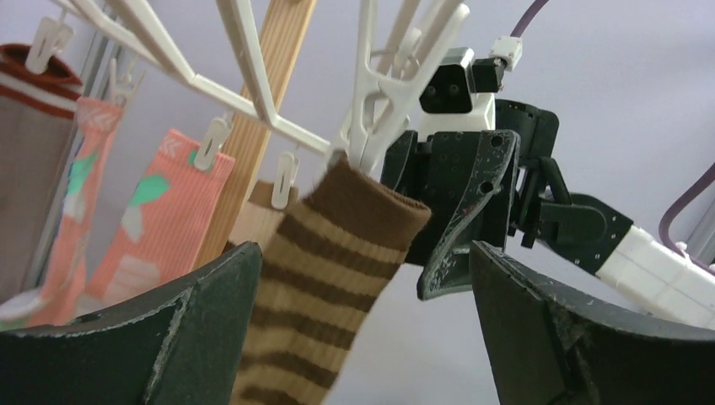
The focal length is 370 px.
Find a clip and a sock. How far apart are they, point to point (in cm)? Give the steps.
Clip: at (53, 35), depth ≈ 29.2 cm
Sock: at (153, 252), depth ≈ 36.0 cm
Offset in the image plane ≈ 19.0 cm
Depth offset = 36.0 − 29.2 = 6.8 cm
Total distance = √(offset in the image plane² + depth offset²) = √(19.0² + 6.8²) = 20.2 cm
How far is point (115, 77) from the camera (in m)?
0.312
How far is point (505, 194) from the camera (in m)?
0.234
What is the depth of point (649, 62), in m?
0.592
